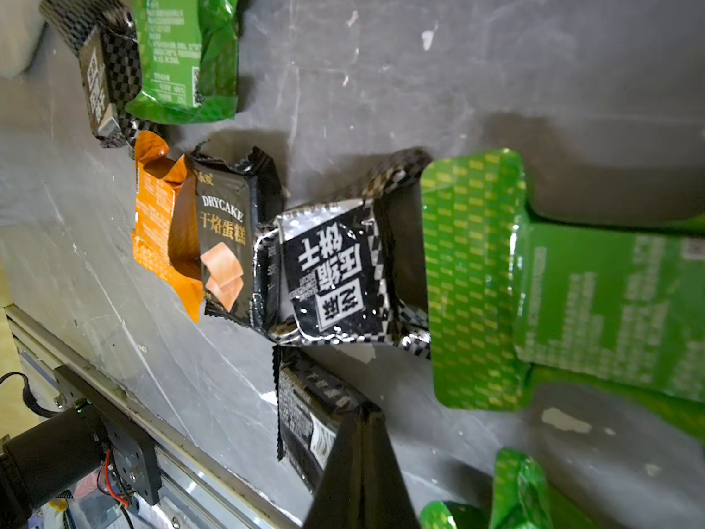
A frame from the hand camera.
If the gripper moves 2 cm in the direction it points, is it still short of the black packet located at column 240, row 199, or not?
Yes.

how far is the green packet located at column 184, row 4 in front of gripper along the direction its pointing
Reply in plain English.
Along where the gripper points, the separation between its tips and the green packet located at column 184, row 4 is 7.6 cm.

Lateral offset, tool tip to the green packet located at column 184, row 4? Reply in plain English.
The horizontal offset in the image from the tool tip to the green packet located at column 184, row 4 is 6.2 cm to the left.

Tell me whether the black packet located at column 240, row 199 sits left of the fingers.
Yes.

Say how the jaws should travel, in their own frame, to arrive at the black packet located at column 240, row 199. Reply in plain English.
The fingertips will meet the black packet located at column 240, row 199 after a gripper-frame move of 4.2 cm to the left, 5.2 cm up and 4.9 cm forward.

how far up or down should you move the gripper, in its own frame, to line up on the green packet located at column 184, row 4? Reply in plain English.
The up/down offset of the green packet located at column 184, row 4 from the tool axis, in the tool frame, is 11.2 cm up.

